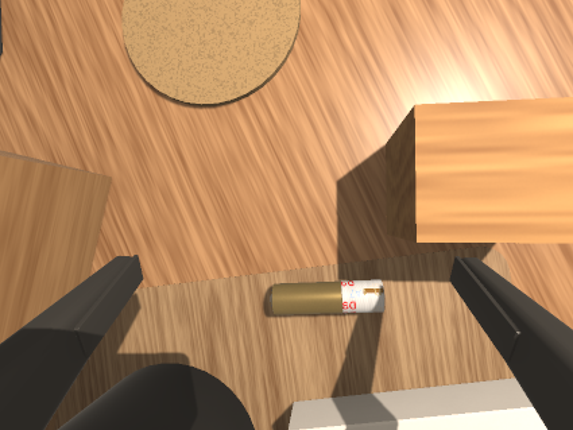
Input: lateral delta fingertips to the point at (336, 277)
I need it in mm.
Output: Roughly 20mm right.
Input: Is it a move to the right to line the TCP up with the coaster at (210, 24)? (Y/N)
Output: N
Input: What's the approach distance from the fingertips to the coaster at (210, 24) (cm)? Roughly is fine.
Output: 10cm along the approach axis.
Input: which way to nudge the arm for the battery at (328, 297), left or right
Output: Right, I think.
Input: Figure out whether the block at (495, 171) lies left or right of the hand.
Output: The block at (495, 171)? right.
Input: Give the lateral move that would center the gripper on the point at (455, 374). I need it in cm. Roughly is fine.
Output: Something like 7cm right.
